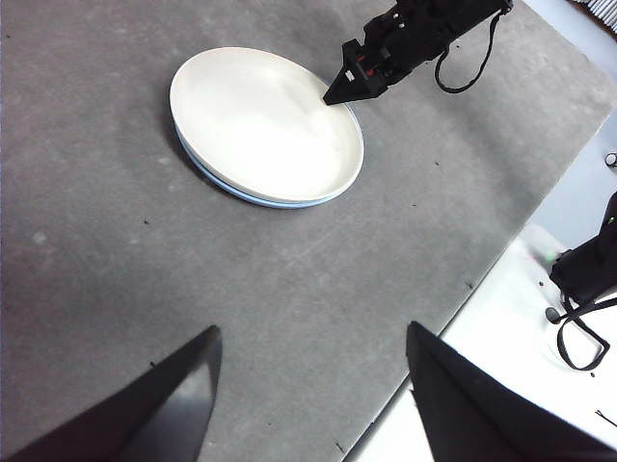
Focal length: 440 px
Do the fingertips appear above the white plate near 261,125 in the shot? no
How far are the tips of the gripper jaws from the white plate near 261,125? 38.4 cm
